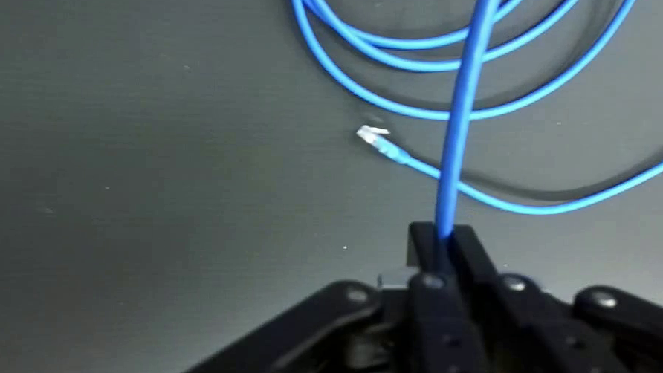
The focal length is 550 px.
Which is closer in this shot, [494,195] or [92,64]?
[92,64]

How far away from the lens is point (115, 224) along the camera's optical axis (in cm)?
37.1

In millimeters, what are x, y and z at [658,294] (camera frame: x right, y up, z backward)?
(303, -100, -496)

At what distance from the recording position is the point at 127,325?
412 millimetres

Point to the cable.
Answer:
(461, 108)

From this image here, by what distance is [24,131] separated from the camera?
0.33 meters

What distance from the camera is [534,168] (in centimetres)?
40.5

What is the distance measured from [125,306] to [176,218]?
0.281 ft

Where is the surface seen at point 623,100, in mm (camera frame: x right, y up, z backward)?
(211, 62, -389)

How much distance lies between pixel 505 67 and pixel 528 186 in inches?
3.88

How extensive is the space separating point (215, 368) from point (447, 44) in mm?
292

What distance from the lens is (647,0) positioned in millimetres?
356

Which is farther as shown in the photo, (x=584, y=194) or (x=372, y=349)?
(x=584, y=194)

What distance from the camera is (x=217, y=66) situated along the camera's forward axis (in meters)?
0.33

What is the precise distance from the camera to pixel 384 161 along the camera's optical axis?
0.38 meters

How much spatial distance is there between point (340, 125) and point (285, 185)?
0.186ft

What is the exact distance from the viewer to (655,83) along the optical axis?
38.7 cm
